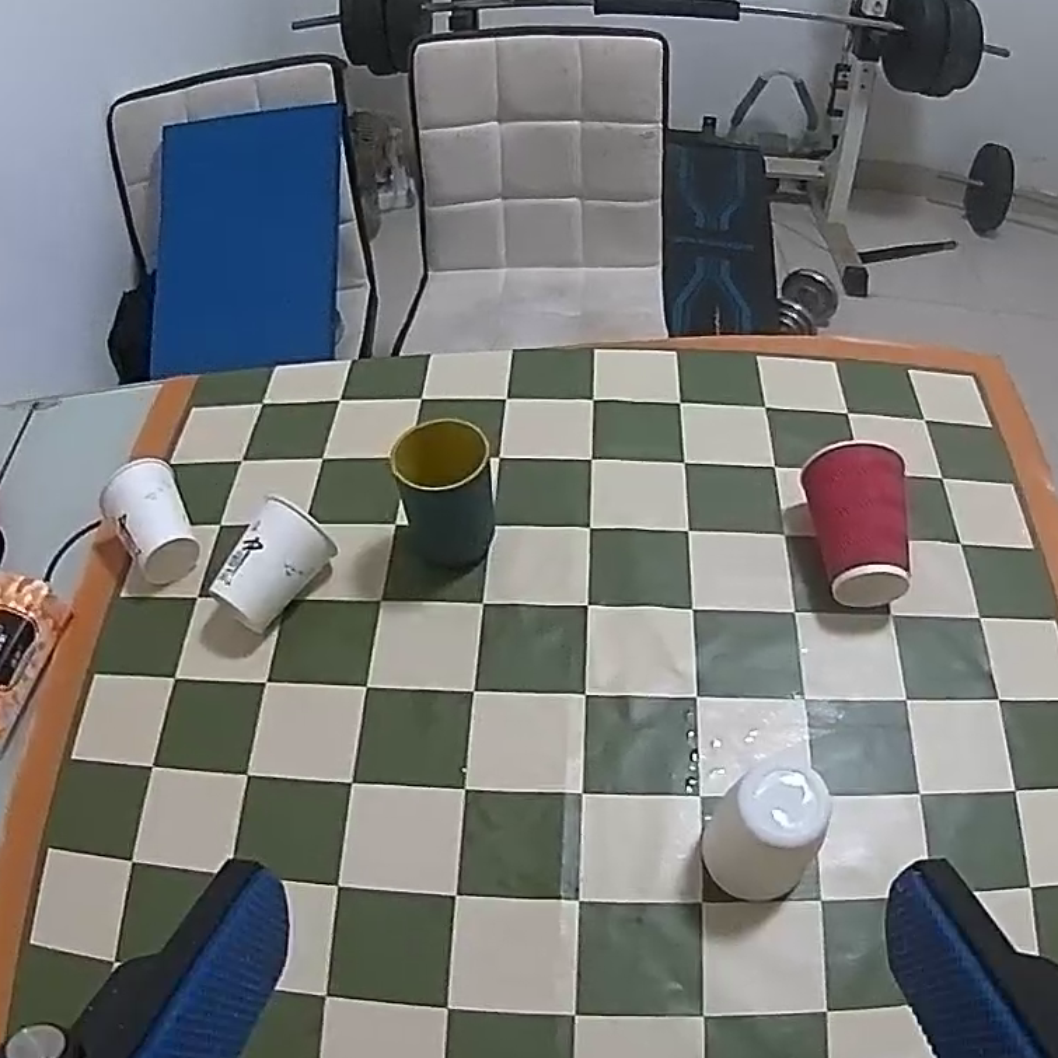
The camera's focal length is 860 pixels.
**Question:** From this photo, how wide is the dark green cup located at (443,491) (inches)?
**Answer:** 2.7 inches

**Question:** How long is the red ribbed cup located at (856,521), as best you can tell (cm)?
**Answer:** 13.2 centimeters

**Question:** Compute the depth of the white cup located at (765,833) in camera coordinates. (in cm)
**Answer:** 46.5 centimeters

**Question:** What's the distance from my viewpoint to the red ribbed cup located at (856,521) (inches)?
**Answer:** 24.0 inches

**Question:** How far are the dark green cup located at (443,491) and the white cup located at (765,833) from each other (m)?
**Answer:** 0.308 meters

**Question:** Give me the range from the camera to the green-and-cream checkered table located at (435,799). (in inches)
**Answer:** 22.1 inches

